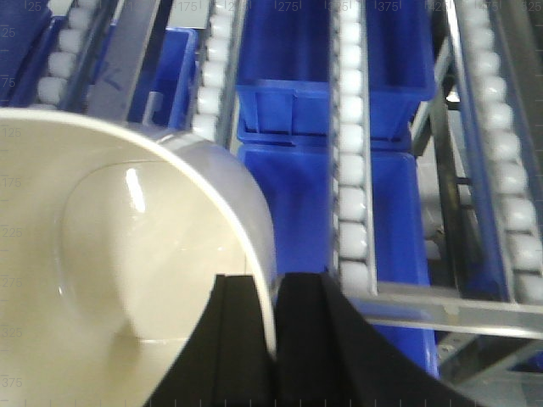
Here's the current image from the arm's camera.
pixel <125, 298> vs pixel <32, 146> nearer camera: pixel <32, 146>
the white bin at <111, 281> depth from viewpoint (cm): 17.5
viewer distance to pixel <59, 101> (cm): 44.2
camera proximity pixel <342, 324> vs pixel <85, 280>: pixel <342, 324>
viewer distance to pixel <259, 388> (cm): 7.3
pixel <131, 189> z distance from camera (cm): 17.3
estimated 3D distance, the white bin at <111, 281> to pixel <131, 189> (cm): 3.9
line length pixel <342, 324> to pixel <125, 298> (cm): 11.7
